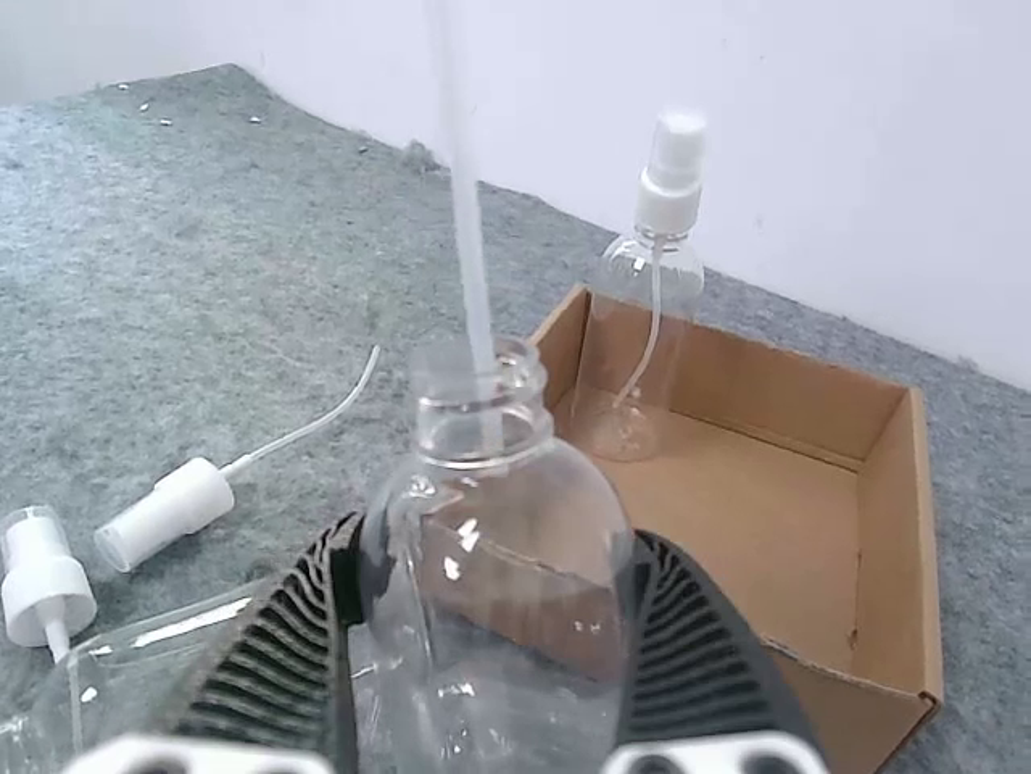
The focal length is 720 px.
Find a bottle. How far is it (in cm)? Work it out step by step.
Position in the image: (641, 307)
Opposite edges: (603, 457), (688, 114)
Span in pixels = √((688 - 603)² + (457 - 114)²) = 353 px
Real span ≈ 14.6 cm
Depth = focal length · real span / span in pixels = 720 · 14.6 / 353 = 29.8 cm
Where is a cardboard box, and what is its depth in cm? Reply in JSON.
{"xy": [790, 479], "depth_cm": 32.4}
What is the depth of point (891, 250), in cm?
42.8
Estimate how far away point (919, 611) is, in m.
0.211
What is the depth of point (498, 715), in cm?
11.7
